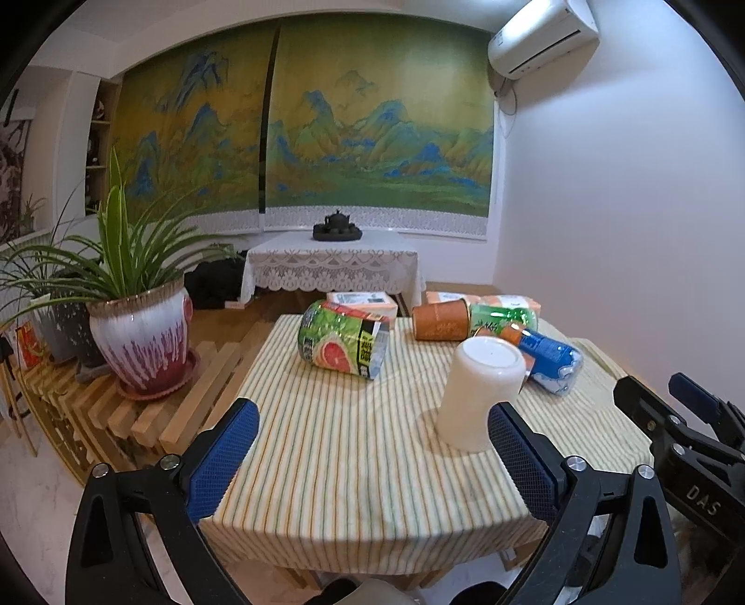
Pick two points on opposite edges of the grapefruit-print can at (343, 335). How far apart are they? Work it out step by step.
True size ≈ 7.8 cm
Edges: (334, 369), (351, 308)
Apparent size = √((351 − 334)² + (369 − 308)²) = 63 px
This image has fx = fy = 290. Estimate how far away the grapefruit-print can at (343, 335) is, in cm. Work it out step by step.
Distance = focal length × true size / apparent size = 290 × 7.8 / 63 = 35.9 cm
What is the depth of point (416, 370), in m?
0.38
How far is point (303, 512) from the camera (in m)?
0.18
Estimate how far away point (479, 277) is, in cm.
193.4
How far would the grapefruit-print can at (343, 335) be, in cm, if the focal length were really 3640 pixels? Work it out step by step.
Distance = focal length × true size / apparent size = 3640 × 7.8 / 63 = 450.7 cm
